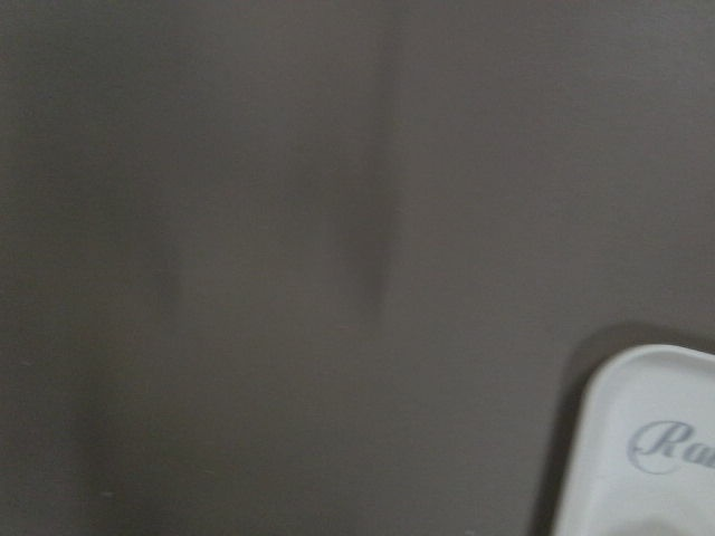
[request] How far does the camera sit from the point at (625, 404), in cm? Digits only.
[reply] 24.5
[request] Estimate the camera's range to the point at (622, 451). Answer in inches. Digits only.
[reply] 9.7
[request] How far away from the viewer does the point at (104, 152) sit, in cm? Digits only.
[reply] 25.2
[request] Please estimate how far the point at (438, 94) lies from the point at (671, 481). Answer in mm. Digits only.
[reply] 214
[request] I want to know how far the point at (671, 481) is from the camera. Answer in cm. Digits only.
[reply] 24.6
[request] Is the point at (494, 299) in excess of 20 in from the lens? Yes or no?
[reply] No
